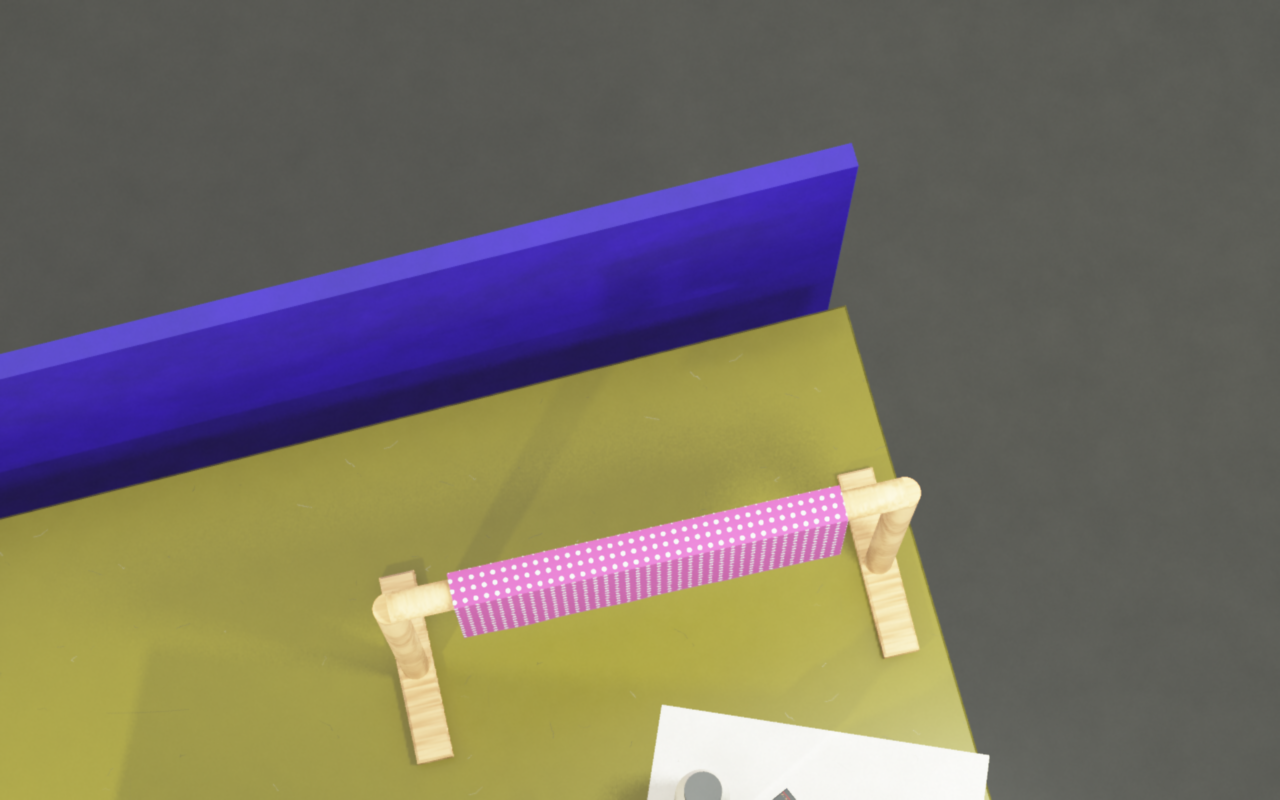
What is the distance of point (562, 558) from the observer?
2.043m

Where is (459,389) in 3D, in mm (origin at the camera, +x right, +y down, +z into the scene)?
(-164, -10, 2506)

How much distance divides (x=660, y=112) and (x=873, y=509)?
132.0cm

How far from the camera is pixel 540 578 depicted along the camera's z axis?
204.0 cm

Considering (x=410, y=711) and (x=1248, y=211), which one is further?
(x=1248, y=211)

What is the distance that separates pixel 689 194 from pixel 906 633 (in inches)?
16.30

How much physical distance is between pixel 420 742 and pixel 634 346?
17.76 inches

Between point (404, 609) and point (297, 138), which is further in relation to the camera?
point (297, 138)

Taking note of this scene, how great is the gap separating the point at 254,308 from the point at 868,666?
0.589 metres

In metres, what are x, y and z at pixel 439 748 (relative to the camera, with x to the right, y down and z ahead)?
(-0.165, 0.287, 2.267)

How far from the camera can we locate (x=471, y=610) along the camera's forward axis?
205.2 cm

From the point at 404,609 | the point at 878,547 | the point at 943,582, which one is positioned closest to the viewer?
the point at 404,609

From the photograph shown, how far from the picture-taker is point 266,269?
324.8cm

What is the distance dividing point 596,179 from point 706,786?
126.9 cm

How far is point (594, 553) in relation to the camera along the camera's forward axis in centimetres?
204.4

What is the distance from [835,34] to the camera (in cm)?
332.5

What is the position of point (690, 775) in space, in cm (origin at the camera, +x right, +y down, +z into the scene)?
(4.0, 29.6, 217.4)

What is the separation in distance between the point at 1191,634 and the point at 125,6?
1469 mm

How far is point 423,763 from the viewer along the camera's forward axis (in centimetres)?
227.1

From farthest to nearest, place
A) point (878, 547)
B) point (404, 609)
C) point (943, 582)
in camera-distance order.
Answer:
point (943, 582) → point (878, 547) → point (404, 609)

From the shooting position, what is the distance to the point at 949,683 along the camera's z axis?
229.2cm

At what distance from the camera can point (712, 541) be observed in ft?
6.715

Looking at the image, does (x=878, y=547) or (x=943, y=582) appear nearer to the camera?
(x=878, y=547)
